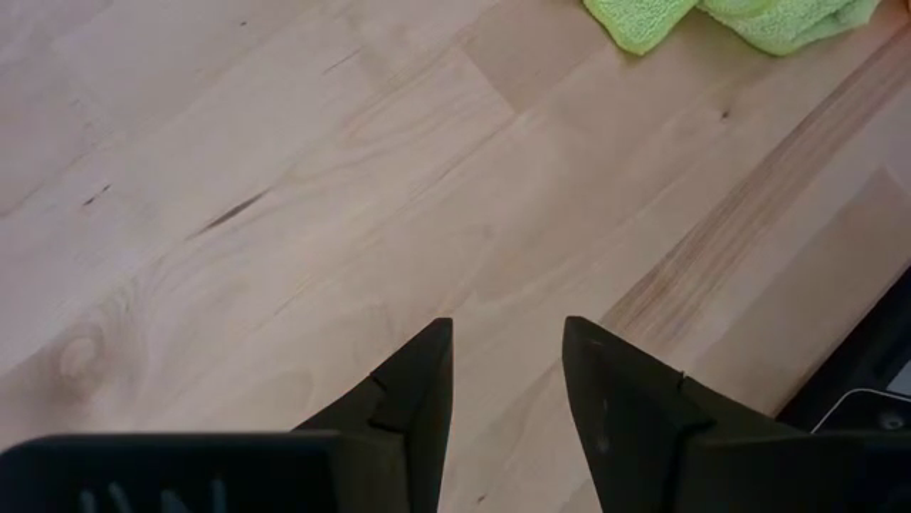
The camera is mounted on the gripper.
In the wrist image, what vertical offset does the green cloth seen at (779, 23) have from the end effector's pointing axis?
Up 8.6 centimetres
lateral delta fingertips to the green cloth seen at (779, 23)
Right 13.5 centimetres
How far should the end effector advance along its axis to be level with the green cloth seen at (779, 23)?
13.7 centimetres
